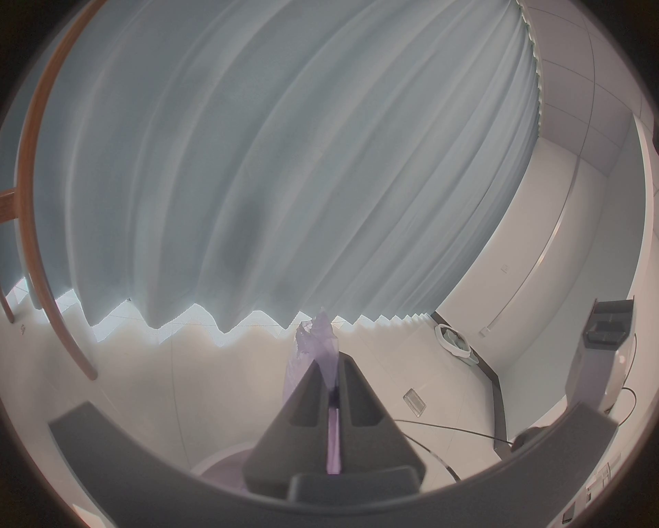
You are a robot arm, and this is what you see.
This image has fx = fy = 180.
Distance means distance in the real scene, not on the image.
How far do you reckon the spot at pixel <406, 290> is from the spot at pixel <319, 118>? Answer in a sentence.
The 3D distance between the spot at pixel <406, 290> and the spot at pixel <319, 118> comes to 0.942 m.
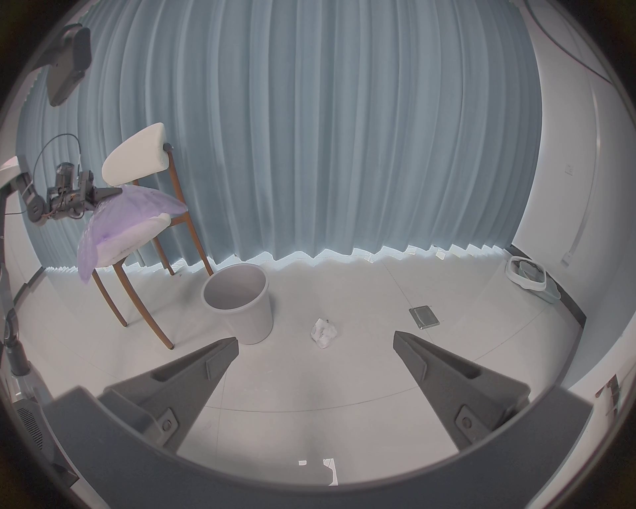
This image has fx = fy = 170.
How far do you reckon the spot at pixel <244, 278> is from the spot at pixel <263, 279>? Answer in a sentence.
The 3D distance between the spot at pixel <244, 278> and the spot at pixel <263, 279> comes to 0.126 m.
